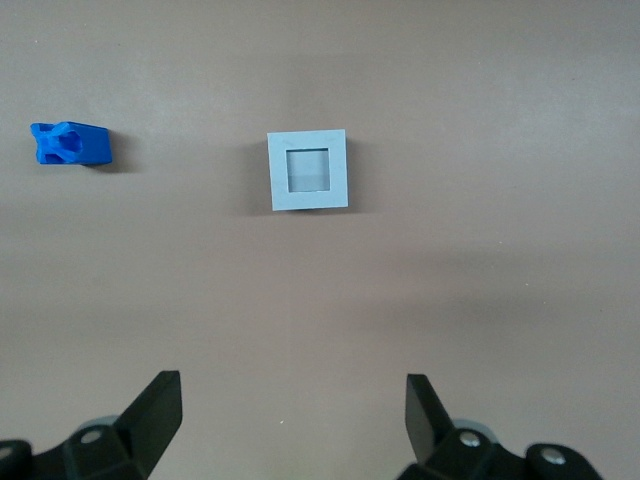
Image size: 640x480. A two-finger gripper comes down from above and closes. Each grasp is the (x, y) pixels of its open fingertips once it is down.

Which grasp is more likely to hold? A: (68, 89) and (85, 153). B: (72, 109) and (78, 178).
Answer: B

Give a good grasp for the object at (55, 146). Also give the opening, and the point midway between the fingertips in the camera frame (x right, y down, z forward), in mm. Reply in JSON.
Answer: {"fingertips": [[40, 116], [88, 170]], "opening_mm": 80, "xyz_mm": [-308, -115, 453]}

